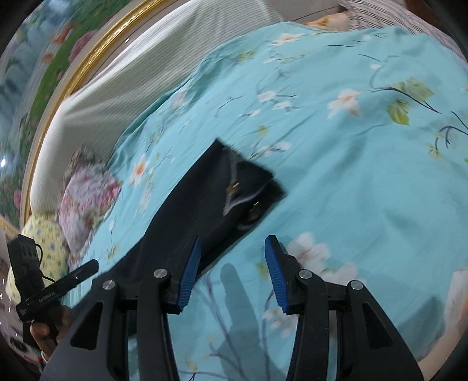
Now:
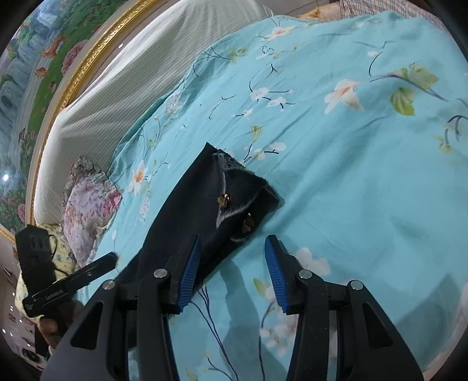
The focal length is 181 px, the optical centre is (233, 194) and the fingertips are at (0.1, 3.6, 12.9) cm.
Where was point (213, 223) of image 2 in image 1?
[220, 212]
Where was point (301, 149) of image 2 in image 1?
[305, 148]
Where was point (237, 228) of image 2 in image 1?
[244, 217]
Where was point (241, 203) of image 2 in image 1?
[250, 192]
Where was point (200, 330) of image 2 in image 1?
[202, 316]
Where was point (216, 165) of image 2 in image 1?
[225, 158]
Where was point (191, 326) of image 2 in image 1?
[192, 313]
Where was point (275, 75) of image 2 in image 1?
[282, 80]
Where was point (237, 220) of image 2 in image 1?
[244, 209]
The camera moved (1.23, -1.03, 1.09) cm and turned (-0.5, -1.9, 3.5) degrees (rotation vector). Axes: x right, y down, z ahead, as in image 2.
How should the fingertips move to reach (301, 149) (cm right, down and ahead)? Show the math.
Match in image 1: (305, 148)
Lens distortion: small
Corrected for the turn = (305, 148) rotated by (0.5, 1.9, -3.5) degrees = (309, 141)
Disparity in x = 309 − 301 = 8 px, too small to triangulate
Depth ≈ 14.3 cm
Right of the camera ≈ 5.8 cm
Down from the camera ≈ -3.8 cm
From the fingertips = (right, down, depth) − fingertips = (5.8, -3.8, 14.3) − (0.1, 3.6, 12.9) = (5.7, -7.4, 1.4) cm
Is that point where the fingertips would close? no
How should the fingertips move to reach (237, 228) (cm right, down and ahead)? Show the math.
Match in image 1: (244, 217)
Lens distortion: small
Corrected for the turn = (244, 217) rotated by (0.5, 1.9, -3.5) degrees = (251, 215)
Disparity in x = 251 − 237 = 14 px
Pixels from centre = 251 − 233 = 18 px
Depth = (focal length × move right − pixels from centre × move ahead) ÷ disparity = (181 × 1.23 − 18 × 1.09) ÷ 14 = (222.63 − 19.62) ÷ 14 = 203.01 ÷ 14 = 14.5 cm
Right of the camera = (x − centre x) × depth ÷ focal length = (237 − 233) × 14.5 ÷ 181 = 0.3 cm
Down from the camera = (y − centre y) × depth ÷ focal length = (228 − 194) × 14.5 ÷ 181 = 2.7 cm
From the fingertips = (right, down, depth) − fingertips = (0.3, 2.7, 14.5) − (0.1, 3.6, 12.9) = (0.2, -0.9, 1.6) cm
Is that point where the fingertips would close? no
